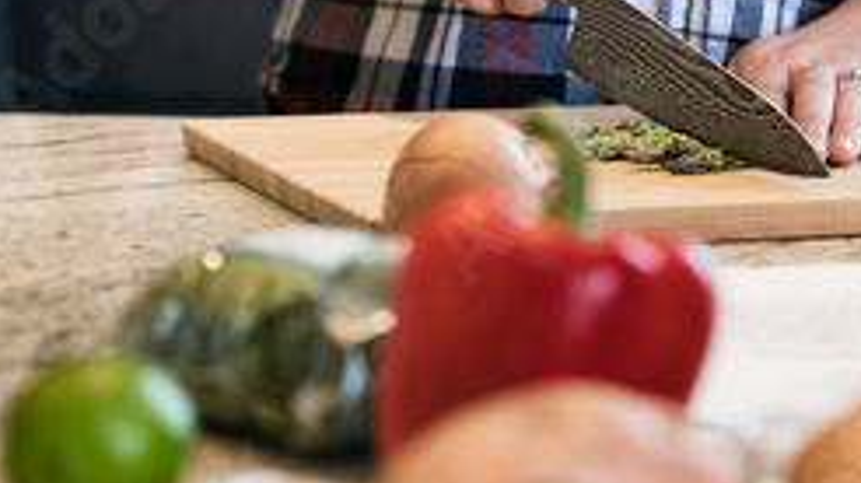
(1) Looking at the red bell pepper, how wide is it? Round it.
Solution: 10 cm
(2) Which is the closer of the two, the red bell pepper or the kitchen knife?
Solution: the red bell pepper
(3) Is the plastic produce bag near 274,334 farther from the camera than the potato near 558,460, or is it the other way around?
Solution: the plastic produce bag
